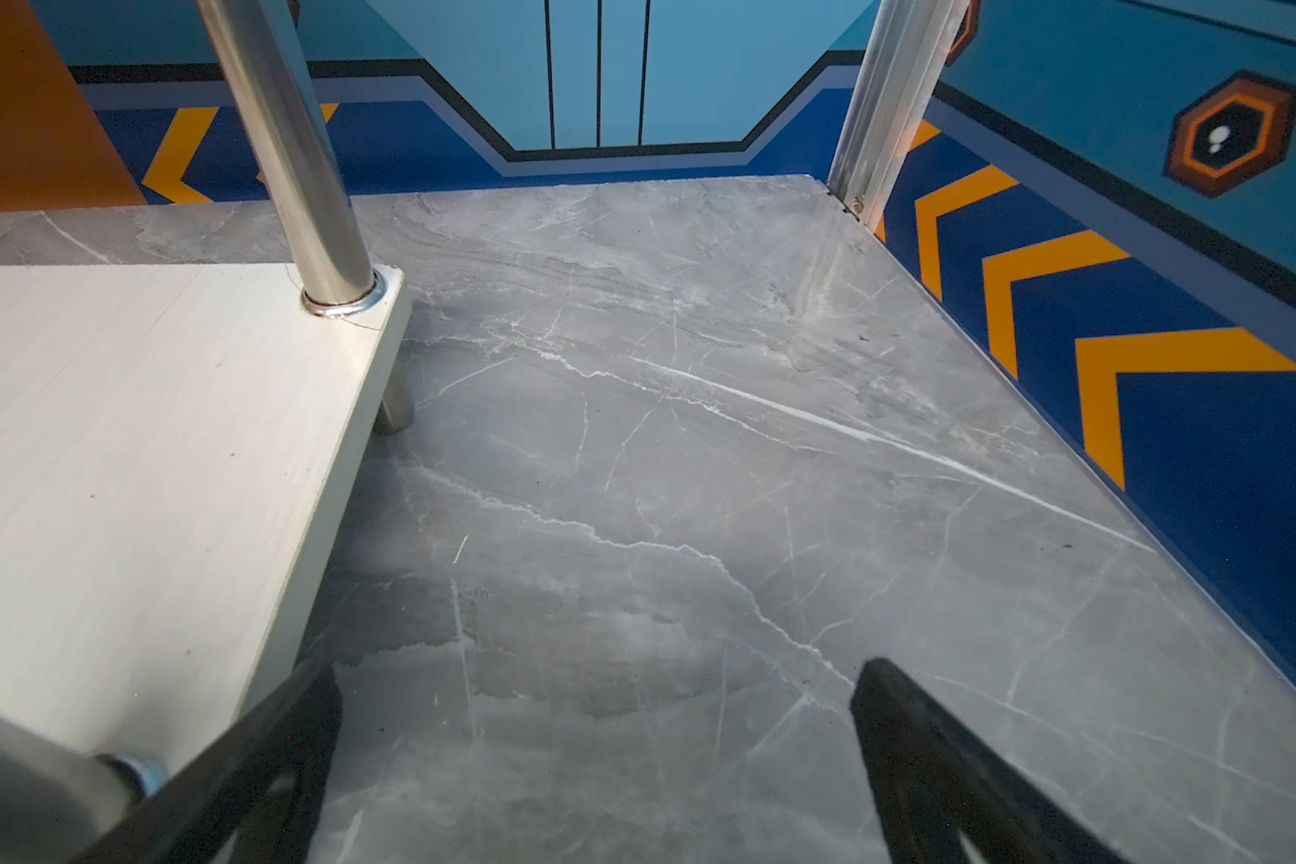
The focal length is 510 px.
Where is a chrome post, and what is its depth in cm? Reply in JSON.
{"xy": [343, 270], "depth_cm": 18.5}
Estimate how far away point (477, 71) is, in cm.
37.9
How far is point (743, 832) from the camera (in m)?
0.14
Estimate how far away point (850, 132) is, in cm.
44.0
